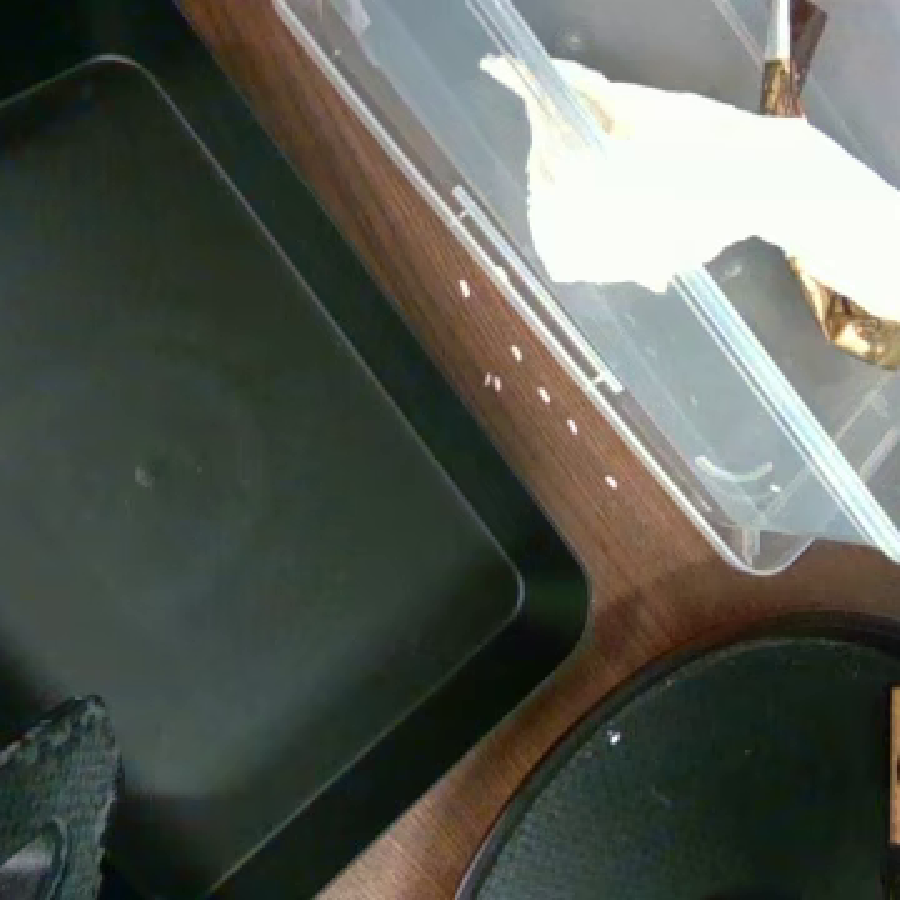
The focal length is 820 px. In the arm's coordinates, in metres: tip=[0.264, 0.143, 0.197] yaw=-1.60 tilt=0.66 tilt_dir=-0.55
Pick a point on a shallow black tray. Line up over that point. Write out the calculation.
Shallow black tray: pixel (111, 473)
Going straight down, the gripper lands at: (301, 598)
Gap right in the image ≈ -0.064 m
Gap up in the image ≈ 0.042 m
Image right, in the arm's axes = (cos(yaw), sin(yaw)) = (cos(-1.60), sin(-1.60)) = (-0.029, -1.000)
Image up, in the arm's axes = (-sin(yaw), cos(yaw)) = (1.000, -0.029)
Move = gap right · image right + gap up · image up = -0.064 · (-0.029, -1.000) + 0.042 · (1.000, -0.029) = (0.044, 0.063) m
Goal = tip + move = (0.264, 0.143) + (0.044, 0.063) = (0.308, 0.206) m
Distance to move = √(0.044² + 0.063²) = 0.077 m
Lined up before the move (within 0.02 m)? 0.077 ≥ 0.02, so no
